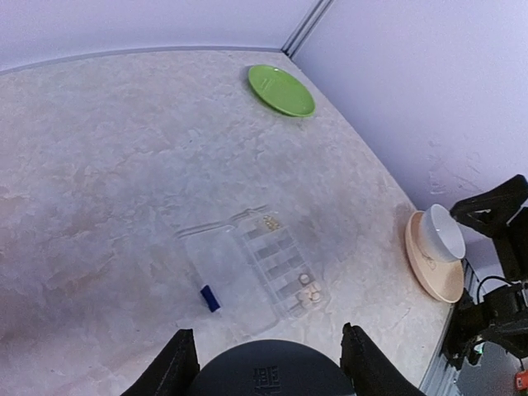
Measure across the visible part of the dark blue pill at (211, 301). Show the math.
Actual span ≈ 2.5 cm
Edge pixels: (204, 287), (216, 310)
Span in the image = √((216 - 204)² + (310 - 287)²) = 26 px
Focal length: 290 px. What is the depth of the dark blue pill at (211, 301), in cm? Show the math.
Depth = focal length × actual span / span in the image = 290 × 2.5 / 26 = 27.9 cm
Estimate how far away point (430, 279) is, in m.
0.478
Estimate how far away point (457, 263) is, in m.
0.526
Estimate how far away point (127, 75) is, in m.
0.383
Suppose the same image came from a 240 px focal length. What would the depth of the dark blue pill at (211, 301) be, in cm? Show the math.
Depth = focal length × actual span / span in the image = 240 × 2.5 / 26 = 23.1 cm
